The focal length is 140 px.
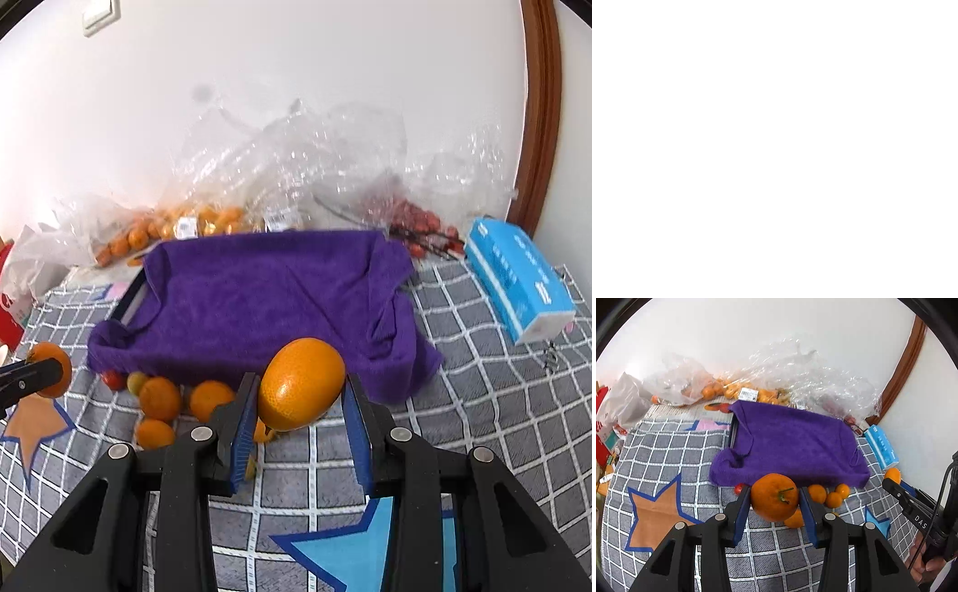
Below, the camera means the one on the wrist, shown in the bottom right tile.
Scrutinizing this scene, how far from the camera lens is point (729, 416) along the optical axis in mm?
330

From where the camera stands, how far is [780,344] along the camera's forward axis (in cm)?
27.5

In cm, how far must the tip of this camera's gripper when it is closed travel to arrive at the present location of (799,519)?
9.8

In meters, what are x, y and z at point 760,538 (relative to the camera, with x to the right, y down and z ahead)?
(-0.021, 0.125, 0.181)

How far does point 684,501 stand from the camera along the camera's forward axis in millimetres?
179

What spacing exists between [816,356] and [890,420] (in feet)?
1.62

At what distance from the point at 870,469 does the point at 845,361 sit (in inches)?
15.62

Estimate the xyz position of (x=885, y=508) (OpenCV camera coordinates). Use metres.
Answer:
(0.299, 0.144, 0.265)

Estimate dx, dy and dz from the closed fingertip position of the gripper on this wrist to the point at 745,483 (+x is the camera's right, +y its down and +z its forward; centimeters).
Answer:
(-4.6, 1.2, 8.9)

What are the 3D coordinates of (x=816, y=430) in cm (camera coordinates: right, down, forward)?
(11.6, -6.9, 37.5)

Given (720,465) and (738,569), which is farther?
(720,465)

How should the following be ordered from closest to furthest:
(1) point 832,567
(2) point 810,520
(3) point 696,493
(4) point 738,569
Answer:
(1) point 832,567, (2) point 810,520, (4) point 738,569, (3) point 696,493

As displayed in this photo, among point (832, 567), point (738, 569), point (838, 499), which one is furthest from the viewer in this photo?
point (838, 499)

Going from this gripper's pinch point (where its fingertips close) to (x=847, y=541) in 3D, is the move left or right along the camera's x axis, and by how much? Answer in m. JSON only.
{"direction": "right", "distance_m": 0.035}

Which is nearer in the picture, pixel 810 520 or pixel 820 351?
pixel 810 520

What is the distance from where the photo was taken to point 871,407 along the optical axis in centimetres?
44.3

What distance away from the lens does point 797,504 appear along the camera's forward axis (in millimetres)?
102

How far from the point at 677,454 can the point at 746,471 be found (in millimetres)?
151

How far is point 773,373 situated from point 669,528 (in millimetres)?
439

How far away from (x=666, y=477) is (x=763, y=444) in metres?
0.21

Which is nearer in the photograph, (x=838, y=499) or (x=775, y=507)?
(x=775, y=507)

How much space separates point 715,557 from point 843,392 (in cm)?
43.4

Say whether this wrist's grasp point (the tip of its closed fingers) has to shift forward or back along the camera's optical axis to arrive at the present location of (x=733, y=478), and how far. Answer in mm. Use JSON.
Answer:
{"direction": "forward", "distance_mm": 81}

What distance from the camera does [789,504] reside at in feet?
0.32

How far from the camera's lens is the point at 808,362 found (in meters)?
0.36

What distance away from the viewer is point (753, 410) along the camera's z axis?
0.33 metres

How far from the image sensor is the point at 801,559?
0.17 m
